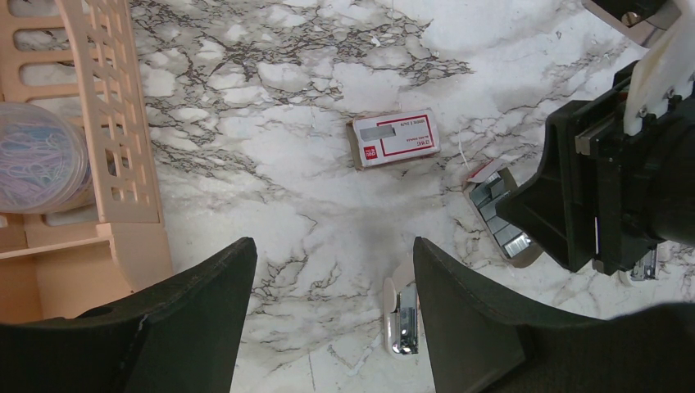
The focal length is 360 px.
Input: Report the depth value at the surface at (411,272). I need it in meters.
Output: 0.272 m
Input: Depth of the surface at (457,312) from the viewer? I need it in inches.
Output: 3.5 in
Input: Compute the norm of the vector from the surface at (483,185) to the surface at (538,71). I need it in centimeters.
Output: 12.8 cm
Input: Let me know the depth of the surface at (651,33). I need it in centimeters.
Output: 14.2 cm
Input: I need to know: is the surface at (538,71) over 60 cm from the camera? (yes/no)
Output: no
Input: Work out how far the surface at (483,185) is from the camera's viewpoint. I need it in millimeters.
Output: 302 mm
